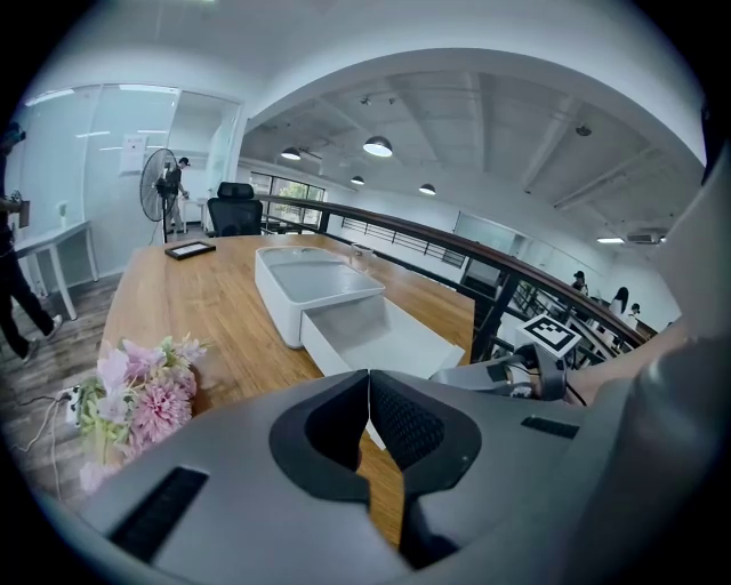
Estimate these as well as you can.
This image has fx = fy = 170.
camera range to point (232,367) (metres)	0.19
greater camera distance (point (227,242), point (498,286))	point (498,286)
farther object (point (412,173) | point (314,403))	point (412,173)
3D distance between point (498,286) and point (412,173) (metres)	4.50
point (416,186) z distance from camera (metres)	5.00
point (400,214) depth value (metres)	5.69
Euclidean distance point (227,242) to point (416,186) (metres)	5.87
